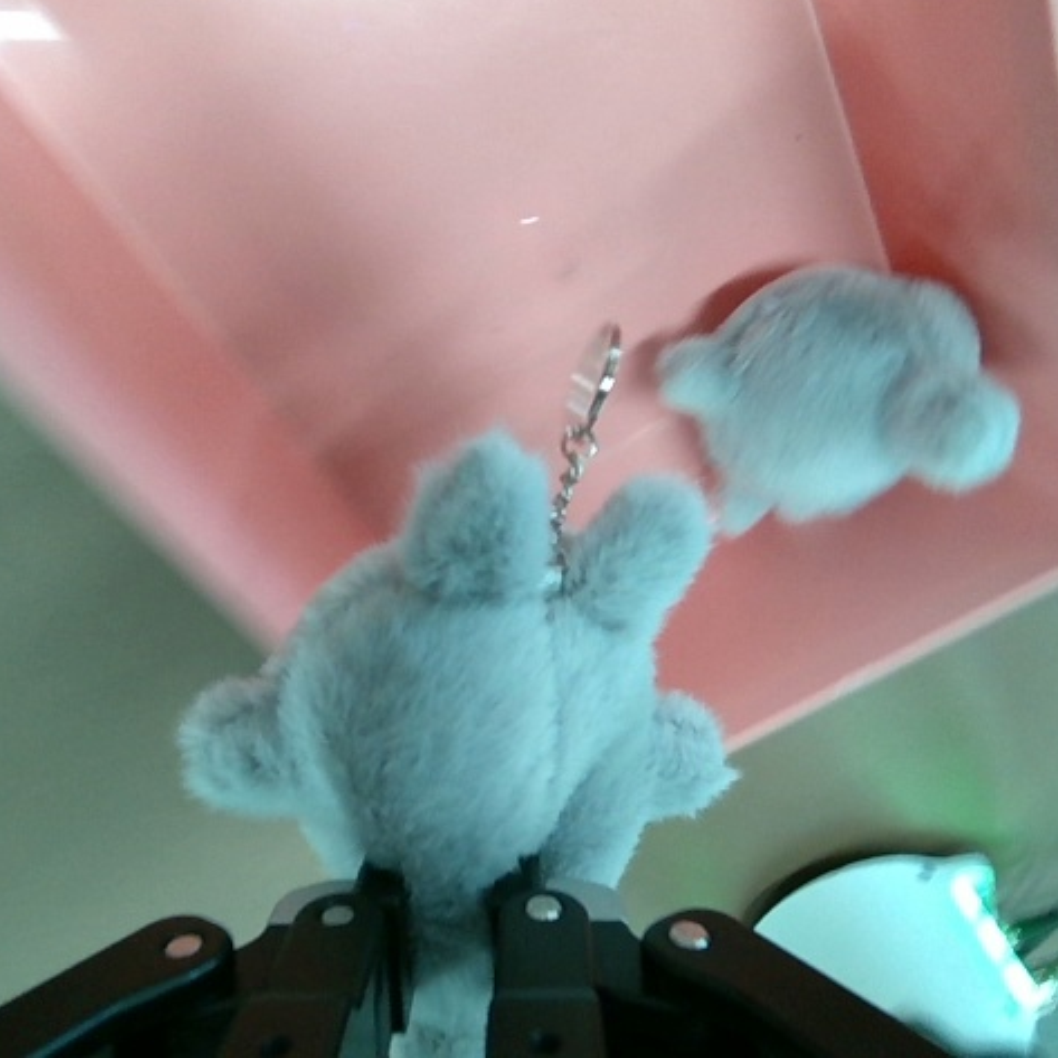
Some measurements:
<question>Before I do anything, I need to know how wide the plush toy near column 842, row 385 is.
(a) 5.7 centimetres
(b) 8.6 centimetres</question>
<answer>b</answer>
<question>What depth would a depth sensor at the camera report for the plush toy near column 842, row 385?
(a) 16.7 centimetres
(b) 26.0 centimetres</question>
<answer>b</answer>
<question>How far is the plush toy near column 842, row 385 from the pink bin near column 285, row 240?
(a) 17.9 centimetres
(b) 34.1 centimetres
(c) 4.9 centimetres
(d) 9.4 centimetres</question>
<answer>a</answer>
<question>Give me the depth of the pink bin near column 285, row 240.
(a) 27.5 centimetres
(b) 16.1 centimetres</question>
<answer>a</answer>
